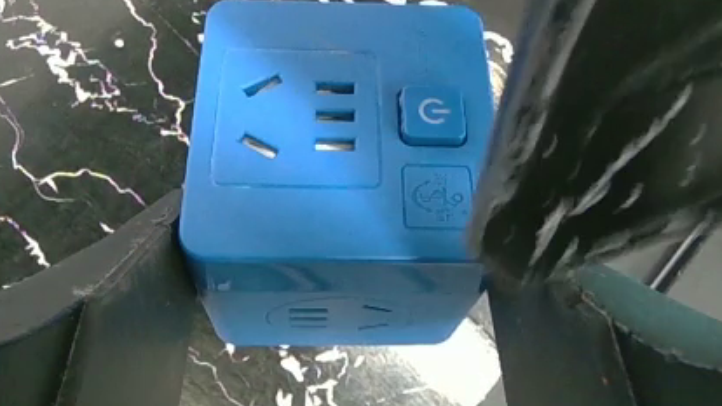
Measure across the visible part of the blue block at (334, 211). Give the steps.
Actual size ≈ 7.4 cm
Edges: (331, 343), (341, 3)
Apparent size = √((341 − 331)² + (343 − 3)²) = 340 px
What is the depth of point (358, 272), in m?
0.120
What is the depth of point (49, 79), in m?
0.387
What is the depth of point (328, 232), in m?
0.117
